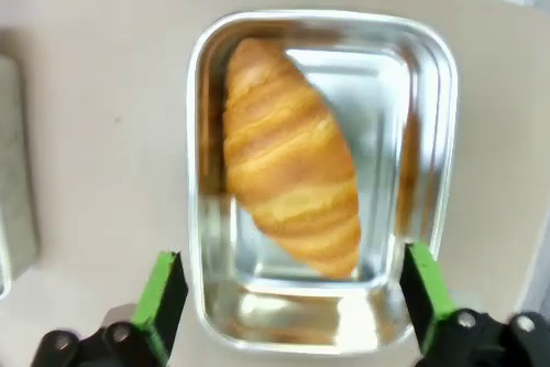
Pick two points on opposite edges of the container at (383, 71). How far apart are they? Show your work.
Physical span ≈ 12.8 cm
Edges: (188, 182), (448, 182)
Apparent span = 448 - 188 = 260 px
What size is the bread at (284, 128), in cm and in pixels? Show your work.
Physical span ≈ 12.2 cm
Edges: (275, 42), (300, 260)
Apparent span = √((300 - 275)² + (260 - 42)²) = 219 px
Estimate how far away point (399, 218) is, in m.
0.239
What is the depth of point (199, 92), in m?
0.188
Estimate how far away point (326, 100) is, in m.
0.235
